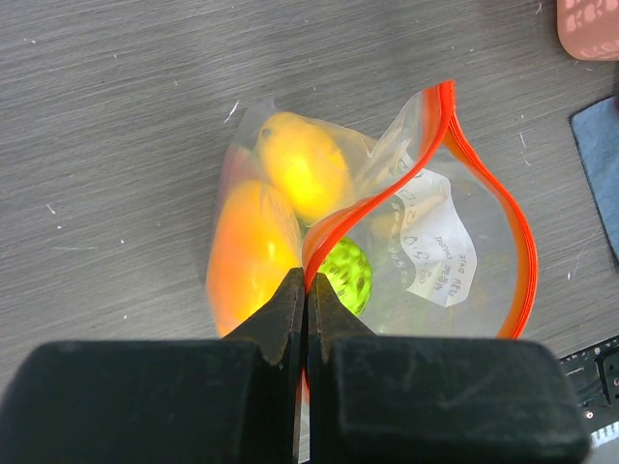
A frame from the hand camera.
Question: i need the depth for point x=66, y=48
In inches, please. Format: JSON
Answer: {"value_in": 13}

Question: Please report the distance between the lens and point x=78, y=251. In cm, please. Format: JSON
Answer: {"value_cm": 35}

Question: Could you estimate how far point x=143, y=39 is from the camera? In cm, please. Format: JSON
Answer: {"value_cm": 34}

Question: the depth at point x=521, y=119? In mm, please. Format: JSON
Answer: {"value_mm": 409}

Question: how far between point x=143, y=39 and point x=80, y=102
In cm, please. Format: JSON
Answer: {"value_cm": 8}

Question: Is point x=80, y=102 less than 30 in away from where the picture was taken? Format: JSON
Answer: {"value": true}

